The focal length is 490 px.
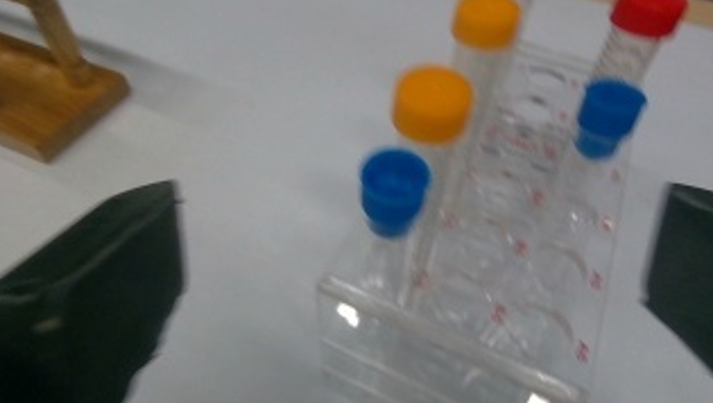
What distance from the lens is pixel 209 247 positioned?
237 mm

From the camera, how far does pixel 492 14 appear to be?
151 mm

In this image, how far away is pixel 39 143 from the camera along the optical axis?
0.26 m

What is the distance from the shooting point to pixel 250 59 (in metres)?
0.33

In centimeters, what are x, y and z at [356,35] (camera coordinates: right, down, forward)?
(0.0, -12.1, 35.2)

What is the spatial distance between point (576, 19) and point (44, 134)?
1.222 feet

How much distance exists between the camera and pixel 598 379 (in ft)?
0.67

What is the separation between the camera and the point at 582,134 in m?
0.14

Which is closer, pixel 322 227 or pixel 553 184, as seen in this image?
pixel 553 184

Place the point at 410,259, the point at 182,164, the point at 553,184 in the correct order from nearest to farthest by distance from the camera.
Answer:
the point at 410,259 < the point at 553,184 < the point at 182,164

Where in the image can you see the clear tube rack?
(474, 356)

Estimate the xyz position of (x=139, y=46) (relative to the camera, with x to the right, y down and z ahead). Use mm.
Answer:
(-150, -107, 336)

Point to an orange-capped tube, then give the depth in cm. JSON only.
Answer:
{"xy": [433, 107], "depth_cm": 12.2}

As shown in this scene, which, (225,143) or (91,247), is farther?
(225,143)

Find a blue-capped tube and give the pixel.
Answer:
(394, 189)

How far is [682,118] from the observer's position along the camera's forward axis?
0.30 meters

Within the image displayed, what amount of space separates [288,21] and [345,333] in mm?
269

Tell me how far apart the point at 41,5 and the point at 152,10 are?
0.439 feet

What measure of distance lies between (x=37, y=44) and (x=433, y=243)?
0.32m

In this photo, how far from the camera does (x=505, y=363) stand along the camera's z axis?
133 millimetres
